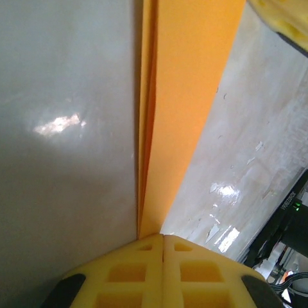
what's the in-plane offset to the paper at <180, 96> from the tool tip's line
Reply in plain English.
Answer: 0.5 cm to the right and 5.7 cm up in the gripper frame.
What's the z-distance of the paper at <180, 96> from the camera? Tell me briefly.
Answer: About 6.7 cm from the camera.
